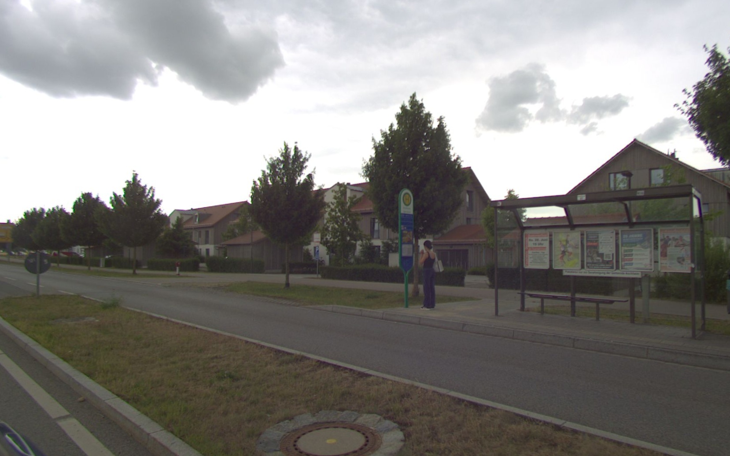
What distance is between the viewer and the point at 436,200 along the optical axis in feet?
44.9

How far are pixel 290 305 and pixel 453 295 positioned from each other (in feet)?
20.2

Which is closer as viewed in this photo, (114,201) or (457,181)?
(457,181)

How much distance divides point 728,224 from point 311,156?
2814cm

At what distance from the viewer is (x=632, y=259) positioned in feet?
29.5

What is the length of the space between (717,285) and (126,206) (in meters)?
34.6

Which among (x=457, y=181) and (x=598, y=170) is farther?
(x=598, y=170)

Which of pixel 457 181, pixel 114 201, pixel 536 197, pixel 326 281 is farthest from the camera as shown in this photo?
pixel 114 201

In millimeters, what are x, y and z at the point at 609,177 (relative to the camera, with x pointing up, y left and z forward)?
(3893, -19266, 33969)

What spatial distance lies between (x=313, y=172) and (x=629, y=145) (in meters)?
25.7

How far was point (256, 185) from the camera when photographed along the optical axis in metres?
20.0

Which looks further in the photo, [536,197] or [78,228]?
[78,228]

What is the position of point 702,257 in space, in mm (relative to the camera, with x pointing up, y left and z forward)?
(-546, -6471, 8168)

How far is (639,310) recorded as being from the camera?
36.7 feet

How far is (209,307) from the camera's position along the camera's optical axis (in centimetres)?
1170

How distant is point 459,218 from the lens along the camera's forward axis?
1530 centimetres

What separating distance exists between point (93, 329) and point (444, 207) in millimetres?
9598

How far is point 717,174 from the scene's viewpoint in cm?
3333

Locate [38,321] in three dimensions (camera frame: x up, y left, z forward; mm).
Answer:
(-1638, 5830, 8061)

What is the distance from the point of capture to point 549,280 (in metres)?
17.1

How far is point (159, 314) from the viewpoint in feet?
33.4

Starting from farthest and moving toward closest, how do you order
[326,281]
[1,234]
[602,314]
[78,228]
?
[1,234]
[78,228]
[326,281]
[602,314]

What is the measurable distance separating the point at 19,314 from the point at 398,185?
9633mm
